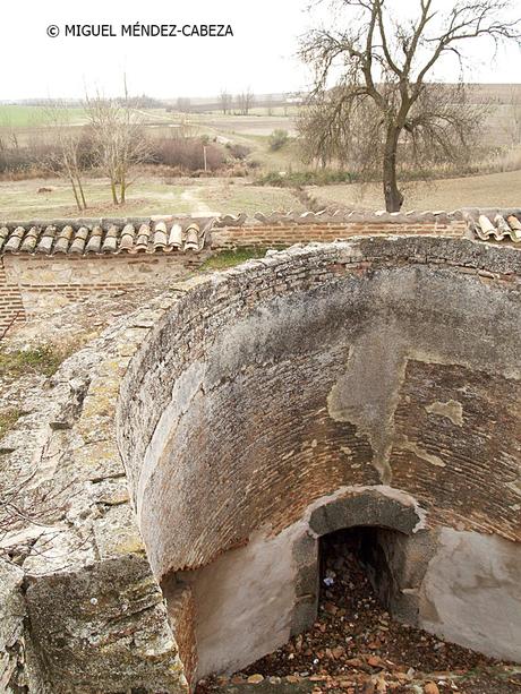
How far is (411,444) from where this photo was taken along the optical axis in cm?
685

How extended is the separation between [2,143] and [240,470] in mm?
36653

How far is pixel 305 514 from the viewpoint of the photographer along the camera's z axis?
275 inches

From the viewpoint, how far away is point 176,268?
862 centimetres

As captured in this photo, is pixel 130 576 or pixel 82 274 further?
pixel 82 274

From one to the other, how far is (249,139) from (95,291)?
3785 centimetres

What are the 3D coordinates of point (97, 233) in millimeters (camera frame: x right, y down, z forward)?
(-2431, -1694, 8766)

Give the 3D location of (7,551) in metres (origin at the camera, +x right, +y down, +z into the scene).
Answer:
(-1.04, 0.84, 2.40)

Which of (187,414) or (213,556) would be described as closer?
(187,414)

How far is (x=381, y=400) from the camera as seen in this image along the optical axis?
673 centimetres

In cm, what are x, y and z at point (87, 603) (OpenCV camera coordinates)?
(-67, 100, 228)

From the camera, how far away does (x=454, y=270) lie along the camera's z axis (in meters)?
6.19

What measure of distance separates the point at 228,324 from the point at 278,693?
3.45 metres

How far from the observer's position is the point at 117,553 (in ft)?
7.76

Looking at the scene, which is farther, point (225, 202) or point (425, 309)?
point (225, 202)

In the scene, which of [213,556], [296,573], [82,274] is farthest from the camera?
[82,274]

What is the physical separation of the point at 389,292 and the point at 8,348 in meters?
3.94

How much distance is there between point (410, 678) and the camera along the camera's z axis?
5.98 m

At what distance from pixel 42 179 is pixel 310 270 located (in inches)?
1212

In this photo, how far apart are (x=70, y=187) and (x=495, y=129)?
28.8m

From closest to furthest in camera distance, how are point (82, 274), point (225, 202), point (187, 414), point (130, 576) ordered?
1. point (130, 576)
2. point (187, 414)
3. point (82, 274)
4. point (225, 202)

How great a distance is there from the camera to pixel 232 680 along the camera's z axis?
626 cm

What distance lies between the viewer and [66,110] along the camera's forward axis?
28000 millimetres
